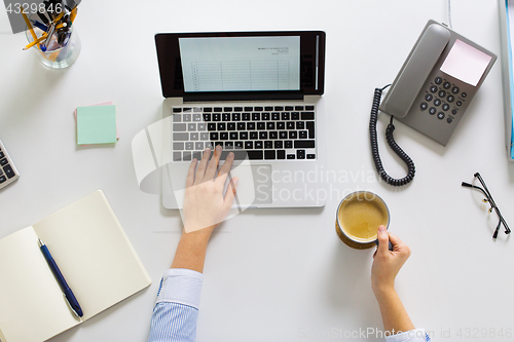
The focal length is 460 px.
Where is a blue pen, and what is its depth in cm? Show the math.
Position in the image: (61, 280)
Opposite edges: (38, 238), (80, 316)
Apparent span = √((80 − 38)² + (316 − 238)²) = 89 px
Actual span ≈ 16.0 cm
Distance from the camera = focal length × actual span / apparent span = 460 × 16.0 / 89 = 82.7 cm
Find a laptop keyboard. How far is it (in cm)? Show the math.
Position in the image: (245, 131)
Opposite edges: (173, 130), (314, 133)
Apparent span = √((314 − 173)² + (133 − 130)²) = 141 px
Actual span ≈ 26.7 cm
Distance from the camera = focal length × actual span / apparent span = 460 × 26.7 / 141 = 87.1 cm
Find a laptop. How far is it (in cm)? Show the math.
Position in the image: (246, 111)
Opposite edges: (182, 33), (322, 205)
Apparent span = √((322 − 182)² + (205 − 33)²) = 222 px
Actual span ≈ 41.6 cm
Distance from the camera = focal length × actual span / apparent span = 460 × 41.6 / 222 = 86.2 cm
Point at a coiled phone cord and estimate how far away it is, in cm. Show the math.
Position in the image: (390, 143)
Opposite edges: (375, 88), (400, 185)
Apparent span = √((400 − 375)² + (185 − 88)²) = 100 px
Actual span ≈ 18.9 cm
Distance from the camera = focal length × actual span / apparent span = 460 × 18.9 / 100 = 86.9 cm
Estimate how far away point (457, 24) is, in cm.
91.0
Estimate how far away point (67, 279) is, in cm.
84.0
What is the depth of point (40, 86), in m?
0.904
